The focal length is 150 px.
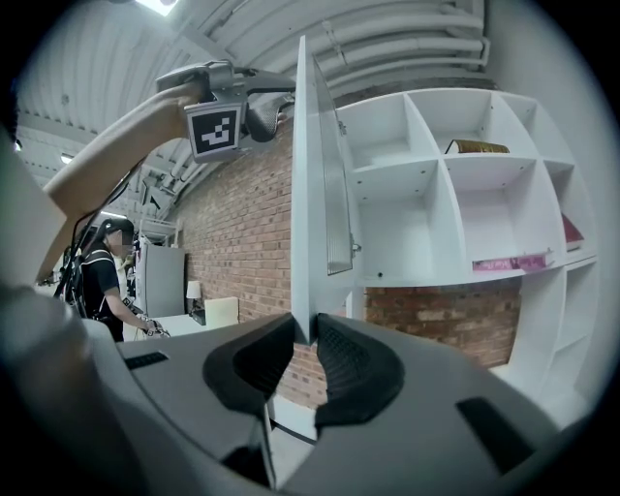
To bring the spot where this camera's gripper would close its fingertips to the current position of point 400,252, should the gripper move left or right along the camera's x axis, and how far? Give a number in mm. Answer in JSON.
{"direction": "right", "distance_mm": 362}

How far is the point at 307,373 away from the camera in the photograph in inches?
27.33

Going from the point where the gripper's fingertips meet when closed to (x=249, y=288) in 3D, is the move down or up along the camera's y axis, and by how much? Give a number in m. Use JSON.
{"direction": "down", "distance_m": 0.269}

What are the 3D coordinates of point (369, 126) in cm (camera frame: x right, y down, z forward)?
(26.6, -49.9, 50.0)

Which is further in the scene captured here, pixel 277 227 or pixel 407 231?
pixel 277 227

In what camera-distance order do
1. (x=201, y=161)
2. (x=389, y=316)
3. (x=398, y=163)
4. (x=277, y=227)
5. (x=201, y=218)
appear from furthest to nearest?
(x=201, y=218), (x=277, y=227), (x=389, y=316), (x=398, y=163), (x=201, y=161)

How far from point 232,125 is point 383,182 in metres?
0.454

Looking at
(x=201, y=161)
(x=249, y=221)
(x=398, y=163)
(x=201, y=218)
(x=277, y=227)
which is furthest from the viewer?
(x=201, y=218)

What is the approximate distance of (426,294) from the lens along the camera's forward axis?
49.2 centimetres

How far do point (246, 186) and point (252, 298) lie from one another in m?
0.913

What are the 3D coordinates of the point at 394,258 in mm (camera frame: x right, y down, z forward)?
(334, 57, 511)

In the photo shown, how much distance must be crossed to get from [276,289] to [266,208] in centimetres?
54.7

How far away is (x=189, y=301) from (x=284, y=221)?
172.0cm

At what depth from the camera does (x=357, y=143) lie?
1.995ft

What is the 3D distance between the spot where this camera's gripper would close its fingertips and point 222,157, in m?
0.191

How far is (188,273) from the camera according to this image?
1635 mm

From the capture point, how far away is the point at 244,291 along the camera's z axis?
1.011m

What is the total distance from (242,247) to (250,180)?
1.869ft

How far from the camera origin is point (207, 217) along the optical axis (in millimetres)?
1482

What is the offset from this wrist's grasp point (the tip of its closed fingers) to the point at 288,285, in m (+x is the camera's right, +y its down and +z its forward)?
(-0.104, 0.191, 0.725)

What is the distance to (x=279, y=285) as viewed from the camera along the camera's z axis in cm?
86.0

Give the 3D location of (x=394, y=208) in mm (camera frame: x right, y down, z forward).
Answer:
(350, -139, 529)

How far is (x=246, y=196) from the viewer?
1138mm

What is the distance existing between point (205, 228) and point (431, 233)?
1907mm

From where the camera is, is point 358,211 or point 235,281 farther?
point 235,281

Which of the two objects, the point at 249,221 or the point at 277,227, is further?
the point at 249,221

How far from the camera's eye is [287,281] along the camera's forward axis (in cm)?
83.6
